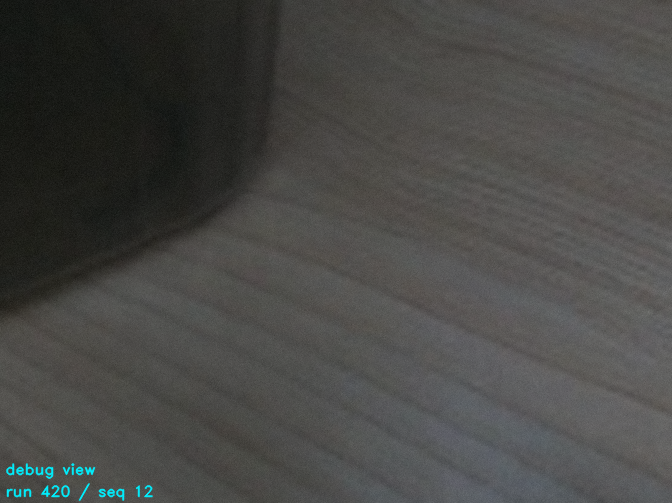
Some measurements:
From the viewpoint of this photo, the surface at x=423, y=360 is 162 mm away.
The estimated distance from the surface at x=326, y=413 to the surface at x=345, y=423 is 3 mm.
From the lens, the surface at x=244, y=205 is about 183 mm away.
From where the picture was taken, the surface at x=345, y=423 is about 153 mm away.
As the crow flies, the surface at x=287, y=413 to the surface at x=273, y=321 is 18 mm.
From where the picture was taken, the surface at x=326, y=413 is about 154 mm away.
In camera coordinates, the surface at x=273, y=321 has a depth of 165 mm.
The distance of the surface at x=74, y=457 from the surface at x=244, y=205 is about 56 mm.
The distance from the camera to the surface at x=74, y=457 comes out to 147 mm.
